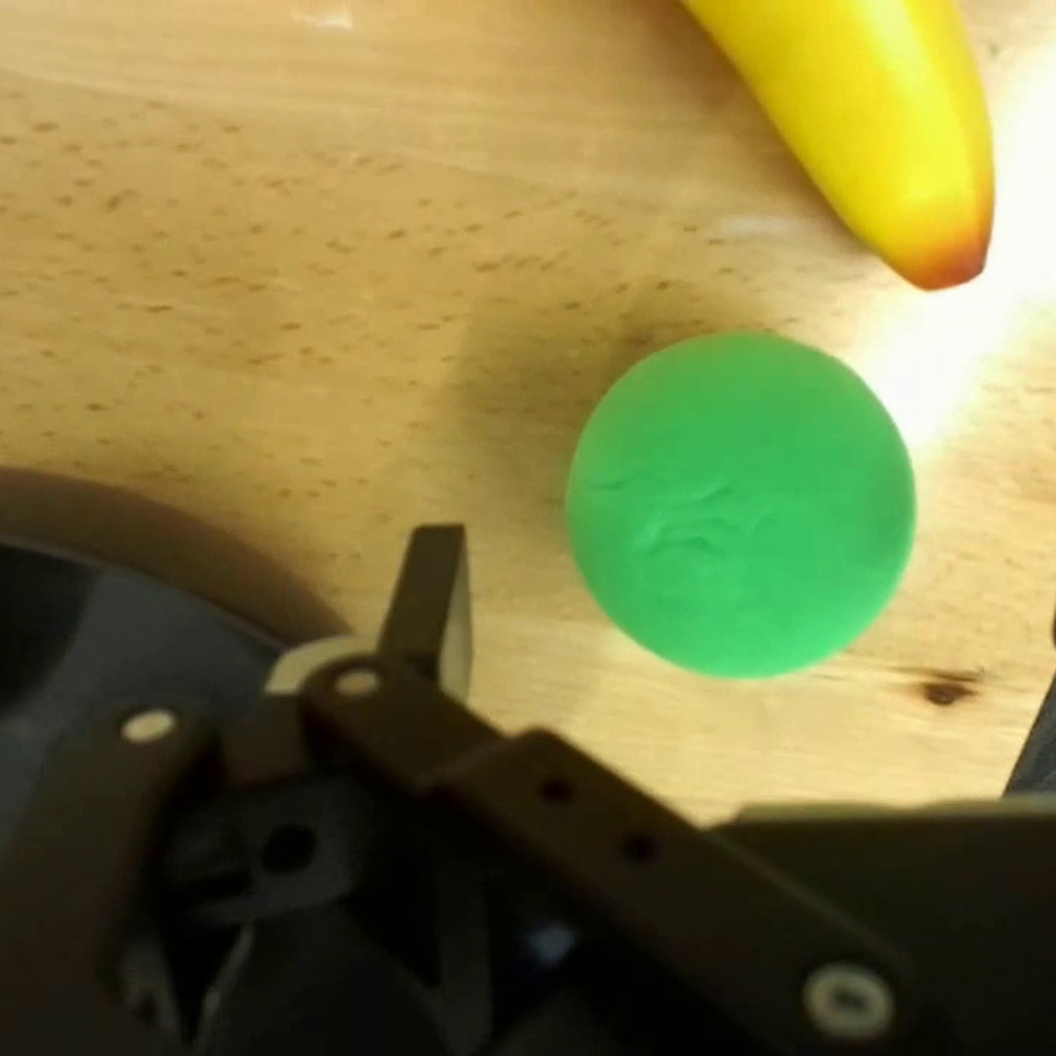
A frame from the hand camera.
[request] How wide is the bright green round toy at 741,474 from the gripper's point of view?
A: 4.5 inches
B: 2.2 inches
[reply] B
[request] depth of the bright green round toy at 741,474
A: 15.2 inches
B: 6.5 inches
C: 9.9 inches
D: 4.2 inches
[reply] B
